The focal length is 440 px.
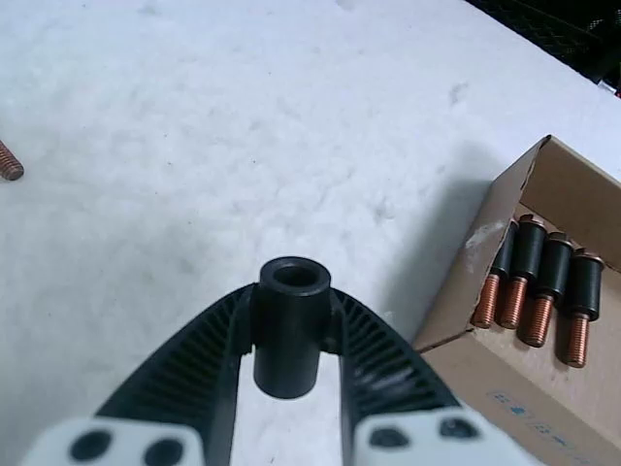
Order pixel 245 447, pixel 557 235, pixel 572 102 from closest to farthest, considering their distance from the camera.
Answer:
pixel 245 447 → pixel 557 235 → pixel 572 102

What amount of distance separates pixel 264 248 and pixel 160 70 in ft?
0.420

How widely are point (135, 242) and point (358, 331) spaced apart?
140 millimetres

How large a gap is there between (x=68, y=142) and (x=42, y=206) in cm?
3.9

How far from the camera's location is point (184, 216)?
0.223m

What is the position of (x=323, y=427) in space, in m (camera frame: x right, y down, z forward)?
(0.008, 0.088, 0.194)

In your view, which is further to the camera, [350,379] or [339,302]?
[339,302]

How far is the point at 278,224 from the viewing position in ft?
0.773

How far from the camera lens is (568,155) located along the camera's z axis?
0.254 metres

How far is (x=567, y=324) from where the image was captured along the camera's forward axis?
0.833ft

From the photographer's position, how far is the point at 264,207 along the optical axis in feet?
0.781

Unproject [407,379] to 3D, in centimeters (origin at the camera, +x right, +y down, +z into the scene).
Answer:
(2.1, 3.2, 9.3)

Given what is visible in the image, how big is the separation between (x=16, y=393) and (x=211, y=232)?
103 millimetres

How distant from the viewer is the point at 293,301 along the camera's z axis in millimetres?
114

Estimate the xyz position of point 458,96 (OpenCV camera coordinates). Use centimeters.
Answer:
(11.2, -9.6, 32.4)

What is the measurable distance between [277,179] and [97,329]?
0.118 metres

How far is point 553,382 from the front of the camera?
23.7 centimetres

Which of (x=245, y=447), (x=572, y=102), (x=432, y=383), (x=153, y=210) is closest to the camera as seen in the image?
(x=432, y=383)

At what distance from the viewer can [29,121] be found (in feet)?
0.742

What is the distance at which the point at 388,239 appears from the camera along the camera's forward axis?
0.250m

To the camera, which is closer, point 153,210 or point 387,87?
point 153,210

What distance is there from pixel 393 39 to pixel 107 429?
0.330 meters

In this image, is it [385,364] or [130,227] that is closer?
[385,364]
